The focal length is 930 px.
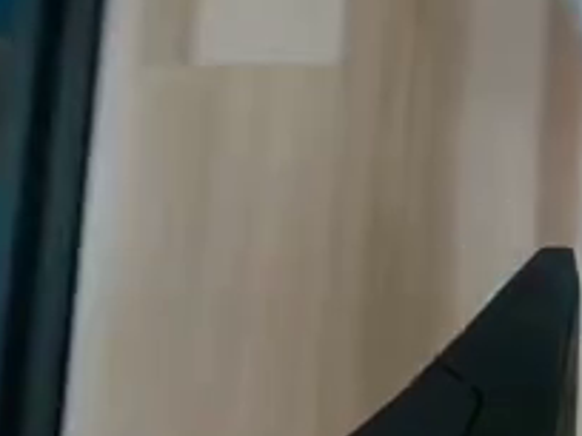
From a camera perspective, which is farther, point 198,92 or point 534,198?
point 198,92

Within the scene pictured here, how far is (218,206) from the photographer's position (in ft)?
0.670

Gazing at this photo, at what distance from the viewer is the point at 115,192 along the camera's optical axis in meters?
0.212

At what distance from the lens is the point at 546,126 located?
7.16 inches

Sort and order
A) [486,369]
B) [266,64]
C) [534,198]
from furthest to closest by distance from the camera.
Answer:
[266,64] > [534,198] > [486,369]

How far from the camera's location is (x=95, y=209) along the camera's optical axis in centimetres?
21.3

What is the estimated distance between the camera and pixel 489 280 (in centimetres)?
18.4

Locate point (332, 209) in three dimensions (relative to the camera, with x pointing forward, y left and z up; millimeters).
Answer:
(196, -9, 2)

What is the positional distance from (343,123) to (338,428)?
0.203ft

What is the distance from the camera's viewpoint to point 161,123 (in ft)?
0.689

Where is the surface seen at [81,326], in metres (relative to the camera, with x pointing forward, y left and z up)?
(0.212, 0.042, -0.022)

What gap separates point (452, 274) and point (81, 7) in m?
0.103

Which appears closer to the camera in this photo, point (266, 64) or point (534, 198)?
point (534, 198)

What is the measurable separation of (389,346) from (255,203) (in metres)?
0.041

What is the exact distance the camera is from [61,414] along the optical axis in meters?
0.213

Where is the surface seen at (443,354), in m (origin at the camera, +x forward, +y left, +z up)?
(0.076, -0.013, -0.011)

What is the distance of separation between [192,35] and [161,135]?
0.074 feet

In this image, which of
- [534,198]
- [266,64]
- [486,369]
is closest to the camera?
[486,369]

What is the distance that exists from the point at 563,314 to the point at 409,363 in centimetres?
10.8

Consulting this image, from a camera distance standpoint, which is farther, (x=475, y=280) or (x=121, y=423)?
(x=121, y=423)

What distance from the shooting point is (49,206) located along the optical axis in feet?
0.710

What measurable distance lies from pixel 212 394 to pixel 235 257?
1.10 inches

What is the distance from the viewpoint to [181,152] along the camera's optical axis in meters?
0.208
